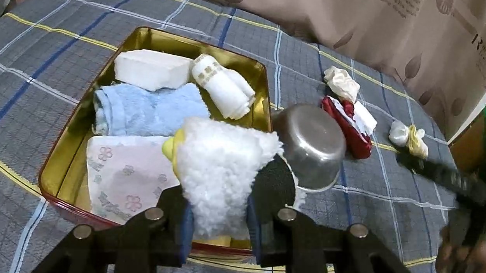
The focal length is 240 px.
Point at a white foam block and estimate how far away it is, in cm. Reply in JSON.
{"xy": [151, 70], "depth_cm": 23.1}
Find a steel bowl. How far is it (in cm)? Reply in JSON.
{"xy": [311, 136], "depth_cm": 25.1}
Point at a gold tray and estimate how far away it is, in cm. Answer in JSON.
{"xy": [62, 178], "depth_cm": 16.5}
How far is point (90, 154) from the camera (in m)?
0.180
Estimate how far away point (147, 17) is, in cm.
39.1
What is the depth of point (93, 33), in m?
0.321
